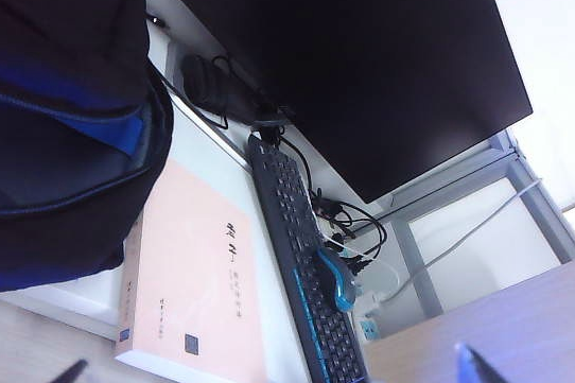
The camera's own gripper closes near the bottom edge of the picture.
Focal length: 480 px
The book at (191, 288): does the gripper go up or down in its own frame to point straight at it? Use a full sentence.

To aim directly at the book at (191, 288), the end effector must shift, in its own frame, down.

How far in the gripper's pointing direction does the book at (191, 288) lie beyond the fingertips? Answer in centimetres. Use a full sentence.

Along the tool axis, the book at (191, 288) sits beyond the tool tip by 25 cm.

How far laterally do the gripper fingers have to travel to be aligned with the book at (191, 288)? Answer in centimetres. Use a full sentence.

Laterally, the book at (191, 288) lies away from the gripper tips by 11 cm to the left.

